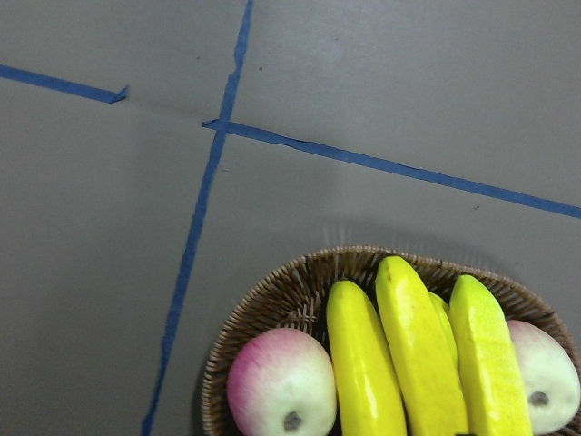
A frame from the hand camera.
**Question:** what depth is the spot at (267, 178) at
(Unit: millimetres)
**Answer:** approximately 366 millimetres

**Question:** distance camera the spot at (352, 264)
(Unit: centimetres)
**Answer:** approximately 33.8 centimetres

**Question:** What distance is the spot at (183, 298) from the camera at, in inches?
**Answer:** approximately 13.9 inches

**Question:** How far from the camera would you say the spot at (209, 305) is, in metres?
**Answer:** approximately 0.356 metres

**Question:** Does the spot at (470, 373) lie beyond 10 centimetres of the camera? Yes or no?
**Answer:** yes

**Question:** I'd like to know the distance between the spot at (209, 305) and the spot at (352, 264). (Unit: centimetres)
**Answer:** approximately 12.6 centimetres

